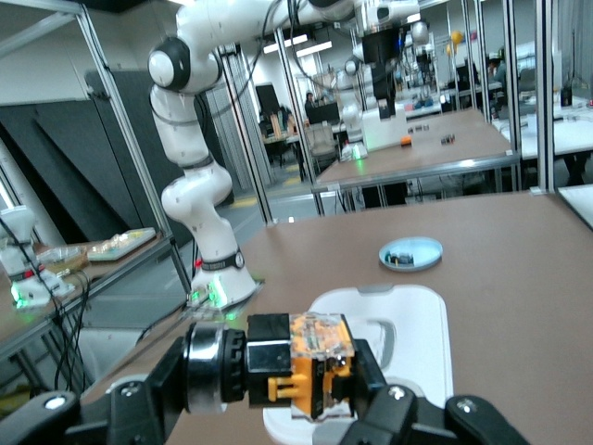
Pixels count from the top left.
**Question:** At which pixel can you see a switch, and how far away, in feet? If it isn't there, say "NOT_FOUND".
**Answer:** [306, 368], 0.4 feet

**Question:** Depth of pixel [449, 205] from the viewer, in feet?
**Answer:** ~4.6 feet

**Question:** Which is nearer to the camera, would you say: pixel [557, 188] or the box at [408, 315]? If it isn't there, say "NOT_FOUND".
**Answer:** the box at [408, 315]

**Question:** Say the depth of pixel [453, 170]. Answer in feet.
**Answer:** ~6.6 feet

